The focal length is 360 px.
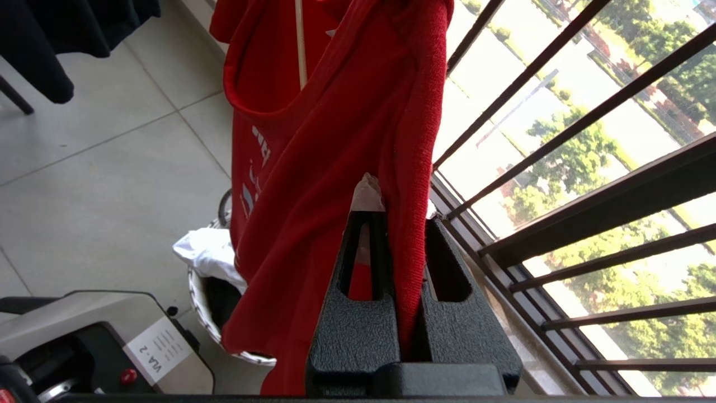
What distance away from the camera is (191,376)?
0.662 m

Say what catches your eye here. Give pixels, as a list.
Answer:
- laundry basket (205,301)
